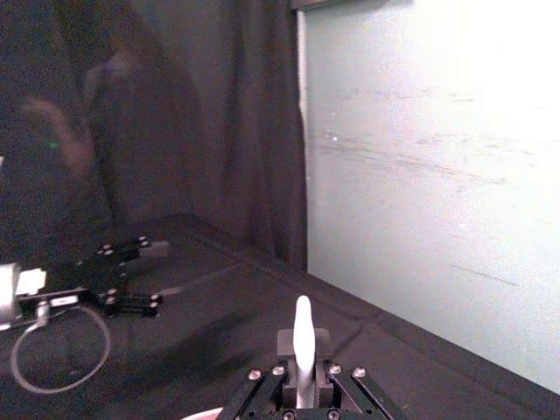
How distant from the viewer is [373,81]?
74.7 centimetres

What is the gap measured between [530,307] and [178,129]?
2.725ft

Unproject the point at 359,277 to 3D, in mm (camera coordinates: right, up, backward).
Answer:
(212, -180, -919)

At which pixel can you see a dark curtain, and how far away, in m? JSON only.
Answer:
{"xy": [220, 131], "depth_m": 0.869}

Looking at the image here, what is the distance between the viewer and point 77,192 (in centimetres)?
76.5

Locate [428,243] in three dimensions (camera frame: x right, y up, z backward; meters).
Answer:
(0.324, -0.072, -0.749)

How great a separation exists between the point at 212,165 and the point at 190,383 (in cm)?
60.1

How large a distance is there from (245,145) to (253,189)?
0.12 meters

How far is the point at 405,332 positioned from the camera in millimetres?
439

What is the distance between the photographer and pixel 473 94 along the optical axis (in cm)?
61.2

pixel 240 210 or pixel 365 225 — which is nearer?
pixel 365 225

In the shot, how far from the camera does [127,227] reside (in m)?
0.83

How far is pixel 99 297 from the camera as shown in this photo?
0.35 meters

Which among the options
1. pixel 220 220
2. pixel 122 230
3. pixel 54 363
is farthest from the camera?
pixel 220 220

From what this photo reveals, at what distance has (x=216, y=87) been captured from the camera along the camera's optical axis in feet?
2.71

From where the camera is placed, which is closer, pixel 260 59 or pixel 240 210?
pixel 260 59

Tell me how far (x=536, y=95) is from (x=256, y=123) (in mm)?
579

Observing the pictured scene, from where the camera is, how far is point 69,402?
1.199 ft
